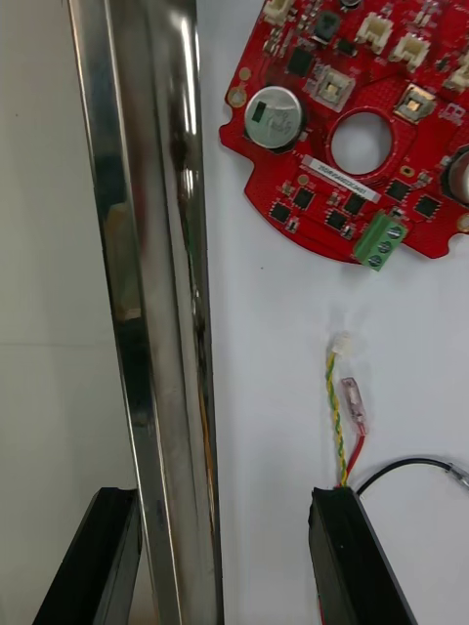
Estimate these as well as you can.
Query: Direction in the image for moving the circuit board @ [287, 101] to the green block @ [383, 235]? Select up or down.
A: up B: down
Result: B
Query: Horizontally in the photo, is the path from the green block @ [383, 235] to the circuit board @ [287, 101] to the right or to the left?
A: right B: left
Result: B
Query: Is the green block @ [383, 235] narrow enough to grasp if the fingers open to 0.9 in?
A: No B: Yes
Result: B
